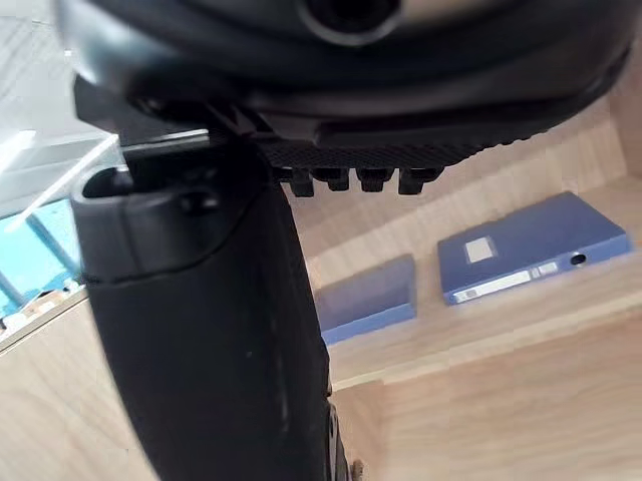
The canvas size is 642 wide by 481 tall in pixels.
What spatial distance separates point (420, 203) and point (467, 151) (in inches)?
26.60

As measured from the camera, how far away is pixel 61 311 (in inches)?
16.17

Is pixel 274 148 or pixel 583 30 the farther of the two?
pixel 274 148

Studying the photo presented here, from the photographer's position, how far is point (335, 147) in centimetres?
6.1

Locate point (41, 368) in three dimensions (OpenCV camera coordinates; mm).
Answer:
(-367, 154, 378)

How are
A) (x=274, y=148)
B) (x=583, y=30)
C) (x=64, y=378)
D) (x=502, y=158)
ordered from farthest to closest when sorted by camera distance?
(x=502, y=158)
(x=64, y=378)
(x=274, y=148)
(x=583, y=30)

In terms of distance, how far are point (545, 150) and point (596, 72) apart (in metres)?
0.719

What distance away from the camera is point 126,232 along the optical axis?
4.6 cm

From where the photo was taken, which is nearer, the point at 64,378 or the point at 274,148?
the point at 274,148

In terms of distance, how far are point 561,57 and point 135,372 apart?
81 mm

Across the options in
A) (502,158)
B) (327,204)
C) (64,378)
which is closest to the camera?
(64,378)

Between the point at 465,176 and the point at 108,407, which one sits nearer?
the point at 108,407

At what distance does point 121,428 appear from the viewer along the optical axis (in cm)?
43.1

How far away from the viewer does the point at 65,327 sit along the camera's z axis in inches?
16.10

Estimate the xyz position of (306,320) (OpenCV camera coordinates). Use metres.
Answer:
(-0.005, 0.017, 0.070)

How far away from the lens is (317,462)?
69 millimetres

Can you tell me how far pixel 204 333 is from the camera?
5.0 centimetres

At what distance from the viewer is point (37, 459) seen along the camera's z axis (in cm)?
35.1

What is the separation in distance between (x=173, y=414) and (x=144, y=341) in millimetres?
14

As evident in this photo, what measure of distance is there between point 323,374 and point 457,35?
0.074 metres

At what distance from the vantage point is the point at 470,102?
47 millimetres

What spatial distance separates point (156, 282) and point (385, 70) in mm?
47

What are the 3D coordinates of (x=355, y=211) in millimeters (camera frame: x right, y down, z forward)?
(69, -89, 766)
